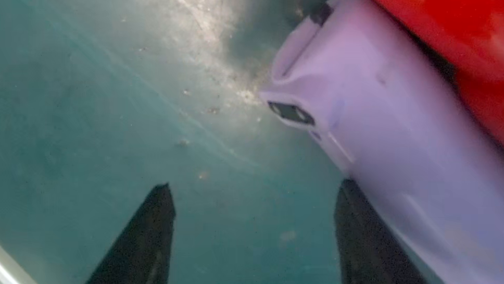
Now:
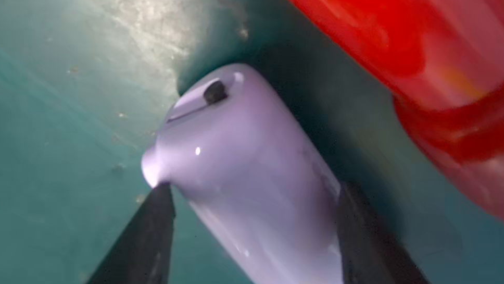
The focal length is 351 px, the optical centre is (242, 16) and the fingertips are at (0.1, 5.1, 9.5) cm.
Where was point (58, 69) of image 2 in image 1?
[131, 47]
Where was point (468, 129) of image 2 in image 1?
out of view
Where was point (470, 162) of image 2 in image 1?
out of view
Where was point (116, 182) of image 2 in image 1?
[181, 156]
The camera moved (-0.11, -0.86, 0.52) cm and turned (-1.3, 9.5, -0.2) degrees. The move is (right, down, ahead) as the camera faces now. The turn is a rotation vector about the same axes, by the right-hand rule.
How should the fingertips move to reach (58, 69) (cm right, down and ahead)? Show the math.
In image 1: (131, 47)
Lens distortion: small
With the camera's turn undone = (131, 47) rotated by (1.3, -9.5, 0.2) degrees = (63, 40)
Shift in y = 40 - 69 = -29 px
Pixels from centre = 40 - 16 = 24 px
Depth = (focal length * move down - pixels from centre * move ahead) / shift = (351 * (-0.86) - 24 * 0.52) / (-29) = (-301.86 - 12.48) / (-29) = -314.34 / (-29) = 10.8 cm
Right of the camera = (x - centre x) * depth / focal length = (58 - 242) * 10.8 / 351 = -5.7 cm
Down from the camera = (y - centre y) * depth / focal length = (69 - 16) * 10.8 / 351 = 1.6 cm
Offset = (right, down, depth) - fingertips = (-5.7, 1.6, 10.8) - (0.1, 5.1, 9.5) = (-5.8, -3.5, 1.3) cm
If I closed now, would that point be between the fingertips? no
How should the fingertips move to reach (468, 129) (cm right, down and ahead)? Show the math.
In image 1: out of view, so can't triangulate
Estimated depth ~ 7.7 cm
Right of the camera ~ 4.9 cm
Down from the camera ~ 2.3 cm
Offset = (right, down, depth) - fingertips = (4.9, 2.3, 7.7) - (0.1, 5.1, 9.5) = (4.8, -2.8, -1.8) cm
If I closed now, would that point be between the fingertips? no
